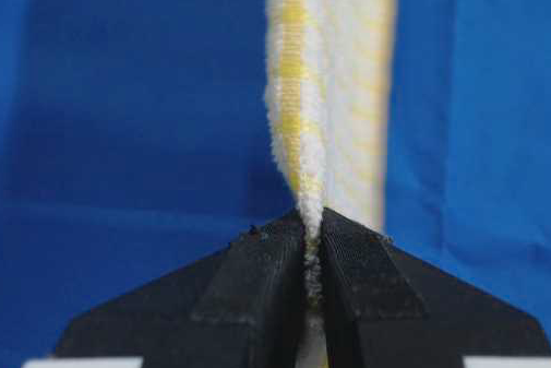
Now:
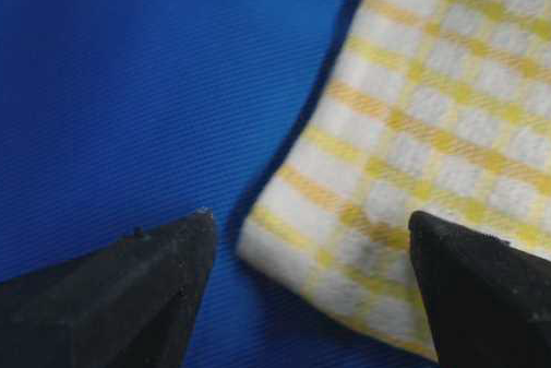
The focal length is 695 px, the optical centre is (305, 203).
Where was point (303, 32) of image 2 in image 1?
out of view
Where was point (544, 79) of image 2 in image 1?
out of view
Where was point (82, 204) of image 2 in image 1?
out of view
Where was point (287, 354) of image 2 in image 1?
out of view
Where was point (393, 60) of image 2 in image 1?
out of view
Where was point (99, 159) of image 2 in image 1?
out of view
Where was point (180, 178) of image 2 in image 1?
out of view
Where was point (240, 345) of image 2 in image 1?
out of view
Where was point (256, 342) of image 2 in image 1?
out of view
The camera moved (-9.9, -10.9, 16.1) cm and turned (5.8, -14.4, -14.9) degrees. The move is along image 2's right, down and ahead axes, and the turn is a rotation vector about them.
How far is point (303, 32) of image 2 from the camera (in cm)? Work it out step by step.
Same point in image 1: out of view, so can't triangulate
Depth ≈ 19.5 cm
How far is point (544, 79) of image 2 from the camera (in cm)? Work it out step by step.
Same point in image 1: out of view, so can't triangulate
Depth ≈ 18.6 cm
